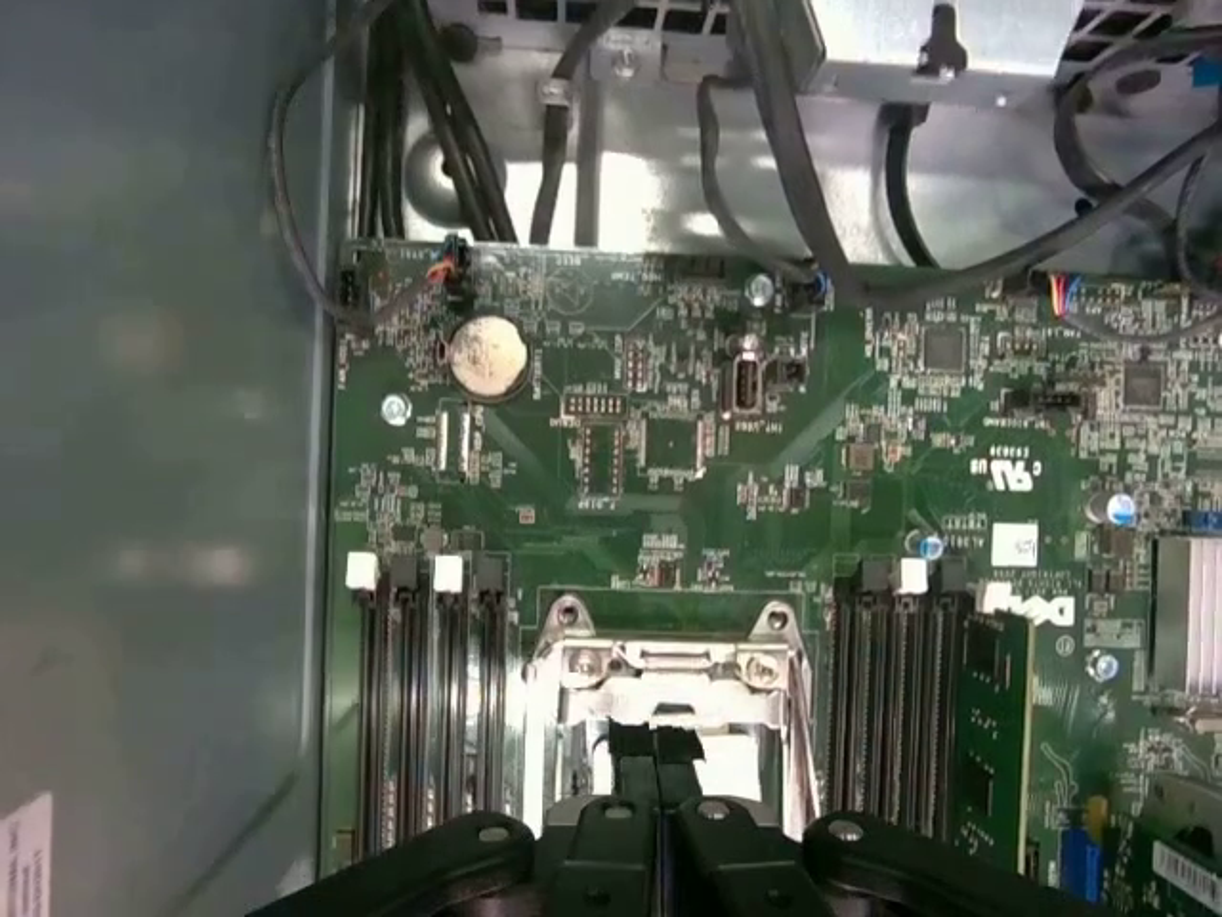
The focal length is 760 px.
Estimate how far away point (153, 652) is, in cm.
11.8
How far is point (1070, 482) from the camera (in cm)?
20.9
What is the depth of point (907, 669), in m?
0.203
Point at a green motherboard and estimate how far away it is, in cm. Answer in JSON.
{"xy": [680, 440], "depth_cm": 20.3}
